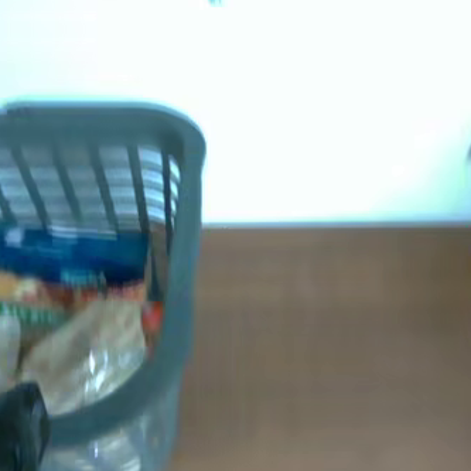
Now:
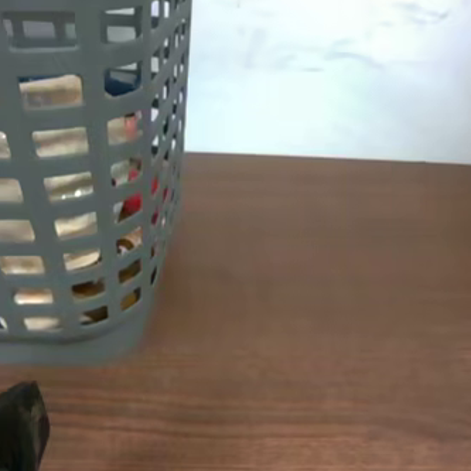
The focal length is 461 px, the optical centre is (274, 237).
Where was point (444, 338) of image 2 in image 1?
[381, 446]
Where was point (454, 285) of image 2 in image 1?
[396, 388]
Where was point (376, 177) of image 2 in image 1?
[349, 253]
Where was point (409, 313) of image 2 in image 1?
[359, 422]
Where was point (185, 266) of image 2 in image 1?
[197, 382]
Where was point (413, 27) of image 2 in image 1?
[381, 135]
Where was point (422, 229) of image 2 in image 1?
[380, 323]
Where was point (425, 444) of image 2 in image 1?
out of view
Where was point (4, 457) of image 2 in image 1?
on the gripper
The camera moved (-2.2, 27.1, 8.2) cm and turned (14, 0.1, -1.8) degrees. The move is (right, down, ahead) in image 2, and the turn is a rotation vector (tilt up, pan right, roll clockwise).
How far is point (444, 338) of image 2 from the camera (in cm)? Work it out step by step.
Same point in image 1: (381, 446)
Lens distortion: small
Without the rotation = (381, 446) rotated by (-14, -0.1, 1.8) degrees = (388, 606)
Disparity in y = 606 - 338 = 268 px
Pixels from centre = 606 - 237 = 369 px
Depth = (focal length × move down - pixels from centre × move ahead) / disparity = (461 × 27.1 - 369 × 8.2) / 268 = (12493.1 - 3025.8) / 268 = 9467.3 / 268 = 35.3 cm
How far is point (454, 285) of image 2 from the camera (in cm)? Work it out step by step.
Same point in image 1: (396, 388)
Lens distortion: small
Without the rotation = (396, 388) rotated by (-14, -0.1, 1.8) degrees = (403, 531)
Disparity in y = 531 - 285 = 246 px
Pixels from centre = 531 - 237 = 294 px
Depth = (focal length × move down - pixels from centre × move ahead) / disparity = (461 × 27.1 - 294 × 8.2) / 246 = (12493.1 - 2410.8) / 246 = 10082.3 / 246 = 41.0 cm
